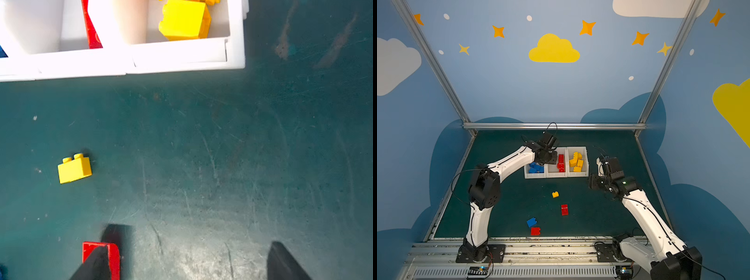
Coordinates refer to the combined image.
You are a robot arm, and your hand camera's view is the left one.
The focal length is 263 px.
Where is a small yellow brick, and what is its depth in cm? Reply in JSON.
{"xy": [74, 168], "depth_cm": 28.9}
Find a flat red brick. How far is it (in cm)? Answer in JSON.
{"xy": [117, 266], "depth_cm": 26.8}
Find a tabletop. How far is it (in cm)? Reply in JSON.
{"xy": [333, 177], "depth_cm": 22.6}
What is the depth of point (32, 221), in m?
0.315
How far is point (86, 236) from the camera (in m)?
0.291
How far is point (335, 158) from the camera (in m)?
0.226
